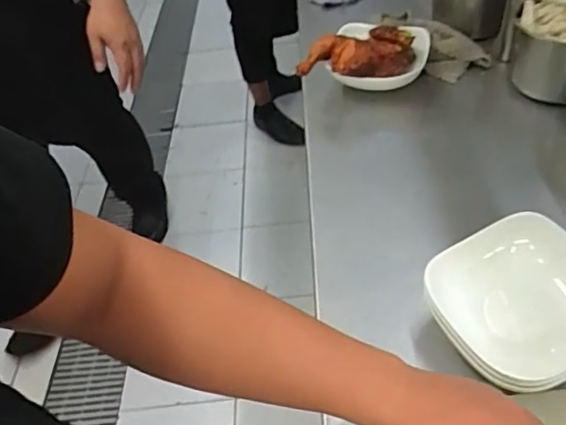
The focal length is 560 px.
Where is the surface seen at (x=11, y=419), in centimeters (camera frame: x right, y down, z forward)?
(-9.8, 7.5, 21.1)

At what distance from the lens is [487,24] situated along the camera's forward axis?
0.926 meters

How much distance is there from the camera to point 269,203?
71.11 inches

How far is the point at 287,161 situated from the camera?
188.0 cm

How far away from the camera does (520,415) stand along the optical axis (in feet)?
1.141

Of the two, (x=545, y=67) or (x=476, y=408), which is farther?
(x=545, y=67)

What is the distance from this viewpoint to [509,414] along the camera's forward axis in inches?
13.52

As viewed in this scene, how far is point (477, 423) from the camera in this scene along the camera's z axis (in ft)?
1.122

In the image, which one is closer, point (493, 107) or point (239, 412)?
point (493, 107)

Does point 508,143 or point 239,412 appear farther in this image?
point 239,412

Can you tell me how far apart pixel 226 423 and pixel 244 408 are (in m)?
0.054

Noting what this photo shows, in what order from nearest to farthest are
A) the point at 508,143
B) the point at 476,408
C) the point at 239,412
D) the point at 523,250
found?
1. the point at 476,408
2. the point at 523,250
3. the point at 508,143
4. the point at 239,412

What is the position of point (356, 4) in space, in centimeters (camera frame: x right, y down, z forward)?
(14.6, -40.8, 107.9)

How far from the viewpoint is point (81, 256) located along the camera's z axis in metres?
0.338

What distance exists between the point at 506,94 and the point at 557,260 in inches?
15.56

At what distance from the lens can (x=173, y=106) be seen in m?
2.292

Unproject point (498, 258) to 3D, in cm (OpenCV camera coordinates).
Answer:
(20.5, 4.3, 51.4)

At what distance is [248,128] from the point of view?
2.026 metres

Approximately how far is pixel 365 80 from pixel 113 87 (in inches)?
30.78

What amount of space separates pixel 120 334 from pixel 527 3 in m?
0.730

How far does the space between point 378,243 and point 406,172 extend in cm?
10.7

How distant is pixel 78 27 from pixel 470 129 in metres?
0.807

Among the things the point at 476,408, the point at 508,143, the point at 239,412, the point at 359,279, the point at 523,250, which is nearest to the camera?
the point at 476,408
